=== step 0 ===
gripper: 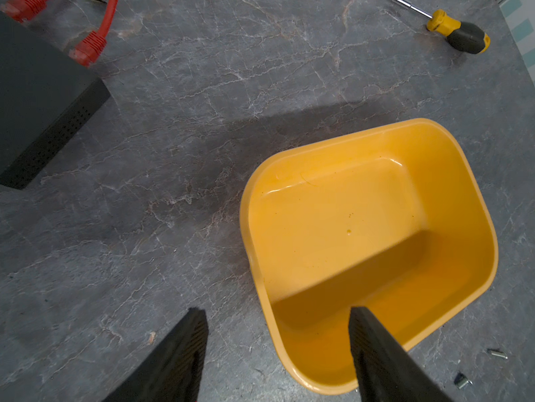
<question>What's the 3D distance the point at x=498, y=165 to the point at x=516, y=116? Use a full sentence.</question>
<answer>The point at x=498, y=165 and the point at x=516, y=116 are 124 mm apart.</answer>
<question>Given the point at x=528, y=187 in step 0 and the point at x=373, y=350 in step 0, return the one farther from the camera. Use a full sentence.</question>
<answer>Comparing the point at x=373, y=350 in step 0 and the point at x=528, y=187 in step 0, the more distant object is the point at x=528, y=187 in step 0.</answer>
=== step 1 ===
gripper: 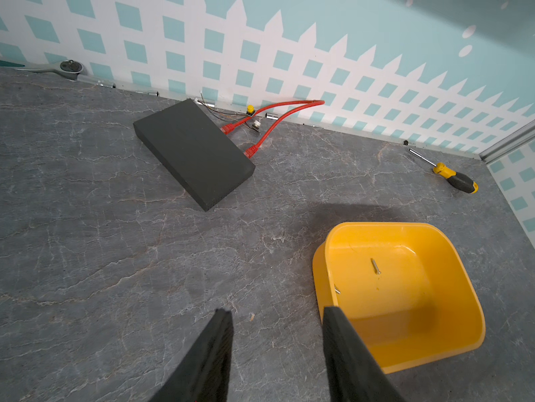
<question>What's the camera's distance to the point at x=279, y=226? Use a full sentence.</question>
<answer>From the lens, the point at x=279, y=226 is about 353 mm away.</answer>
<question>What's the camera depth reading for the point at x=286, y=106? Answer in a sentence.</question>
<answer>The distance between the camera and the point at x=286, y=106 comes out to 474 mm.</answer>
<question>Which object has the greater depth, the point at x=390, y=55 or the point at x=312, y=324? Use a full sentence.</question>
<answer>Of the point at x=390, y=55 and the point at x=312, y=324, the one with the larger depth is the point at x=390, y=55.</answer>
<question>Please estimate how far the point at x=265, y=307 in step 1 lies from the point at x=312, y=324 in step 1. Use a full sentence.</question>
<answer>The point at x=312, y=324 in step 1 lies at a distance from the point at x=265, y=307 in step 1 of about 69 mm.</answer>
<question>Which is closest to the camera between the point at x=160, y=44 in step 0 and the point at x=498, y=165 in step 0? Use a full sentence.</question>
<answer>Between the point at x=160, y=44 in step 0 and the point at x=498, y=165 in step 0, the one closer to the camera is the point at x=160, y=44 in step 0.</answer>
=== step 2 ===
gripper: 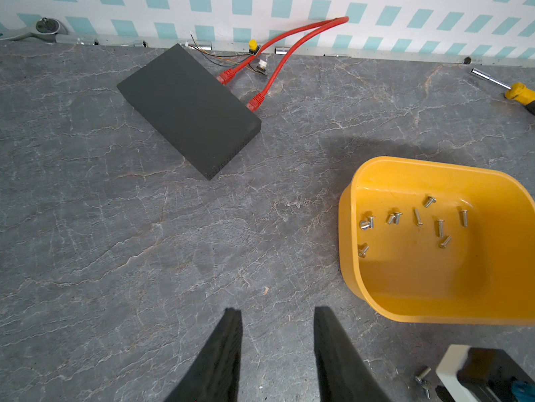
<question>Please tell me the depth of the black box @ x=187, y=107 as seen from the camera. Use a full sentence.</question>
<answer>The distance between the lens and the black box @ x=187, y=107 is 285 mm.</answer>
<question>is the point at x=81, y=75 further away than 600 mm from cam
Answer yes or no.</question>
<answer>no</answer>
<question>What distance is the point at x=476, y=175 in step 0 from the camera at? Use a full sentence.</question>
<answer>Measured from the camera, the point at x=476, y=175 in step 0 is 326 mm away.</answer>
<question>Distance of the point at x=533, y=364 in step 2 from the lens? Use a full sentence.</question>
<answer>As far as I can tell, the point at x=533, y=364 in step 2 is 284 mm from the camera.</answer>
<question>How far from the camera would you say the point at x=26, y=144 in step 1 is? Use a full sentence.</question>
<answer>Measured from the camera, the point at x=26, y=144 in step 1 is 296 mm away.</answer>
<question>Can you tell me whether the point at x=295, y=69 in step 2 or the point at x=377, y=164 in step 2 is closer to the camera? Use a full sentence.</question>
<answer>From the camera's viewpoint, the closer of the point at x=295, y=69 in step 2 and the point at x=377, y=164 in step 2 is the point at x=377, y=164 in step 2.</answer>
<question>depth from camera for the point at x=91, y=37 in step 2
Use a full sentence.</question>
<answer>Looking through the camera, the point at x=91, y=37 in step 2 is about 340 mm away.</answer>
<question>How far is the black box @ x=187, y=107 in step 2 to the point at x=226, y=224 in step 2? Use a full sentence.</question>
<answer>Measured point to point, the black box @ x=187, y=107 in step 2 and the point at x=226, y=224 in step 2 are 146 mm apart.</answer>
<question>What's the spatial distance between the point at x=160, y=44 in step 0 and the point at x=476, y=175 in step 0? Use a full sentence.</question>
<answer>The actual distance between the point at x=160, y=44 in step 0 and the point at x=476, y=175 in step 0 is close to 449 mm.</answer>
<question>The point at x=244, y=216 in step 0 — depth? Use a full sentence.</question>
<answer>The point at x=244, y=216 in step 0 appears at a camera distance of 155 mm.</answer>
